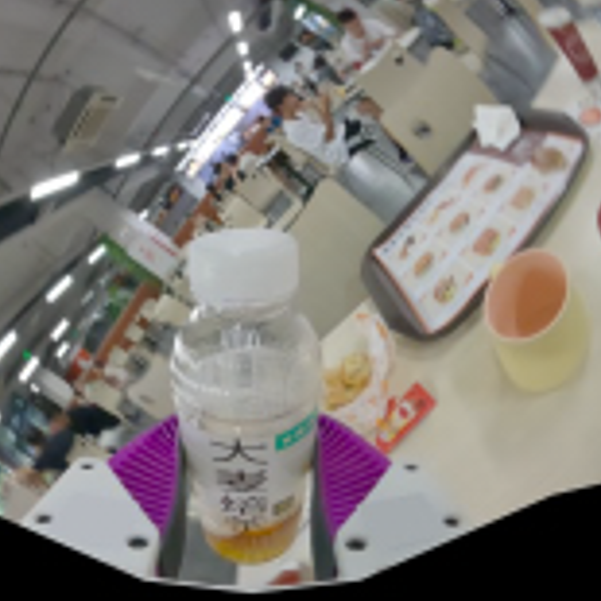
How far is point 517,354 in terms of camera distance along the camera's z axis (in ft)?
0.717

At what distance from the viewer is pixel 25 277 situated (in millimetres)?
4967

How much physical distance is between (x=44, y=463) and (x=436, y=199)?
3.005 meters

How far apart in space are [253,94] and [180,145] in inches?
83.95

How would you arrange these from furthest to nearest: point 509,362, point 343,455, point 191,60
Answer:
point 191,60 > point 509,362 > point 343,455

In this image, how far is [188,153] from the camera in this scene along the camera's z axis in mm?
7140

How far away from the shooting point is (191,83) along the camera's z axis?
614.1 centimetres

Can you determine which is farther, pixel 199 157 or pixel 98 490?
pixel 199 157

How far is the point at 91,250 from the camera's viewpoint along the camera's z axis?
21.797ft

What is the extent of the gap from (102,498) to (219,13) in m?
7.365

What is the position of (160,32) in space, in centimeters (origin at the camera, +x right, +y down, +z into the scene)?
(-205.4, -429.3, 378.2)

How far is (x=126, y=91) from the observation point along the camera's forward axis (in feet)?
14.147

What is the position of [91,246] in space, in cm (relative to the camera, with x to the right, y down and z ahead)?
(-476.4, -123.1, 665.3)

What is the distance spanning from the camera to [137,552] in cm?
5.4

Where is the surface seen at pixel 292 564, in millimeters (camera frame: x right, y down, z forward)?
(5, 313, 308)

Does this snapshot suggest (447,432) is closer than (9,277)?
Yes

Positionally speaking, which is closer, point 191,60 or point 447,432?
point 447,432

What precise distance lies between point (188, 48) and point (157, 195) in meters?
3.614

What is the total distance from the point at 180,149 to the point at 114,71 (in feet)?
11.437

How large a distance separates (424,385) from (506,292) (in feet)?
0.509

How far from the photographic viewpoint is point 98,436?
9.438 feet

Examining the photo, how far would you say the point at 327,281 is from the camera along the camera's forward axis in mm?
806

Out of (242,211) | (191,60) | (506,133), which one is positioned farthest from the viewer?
(191,60)
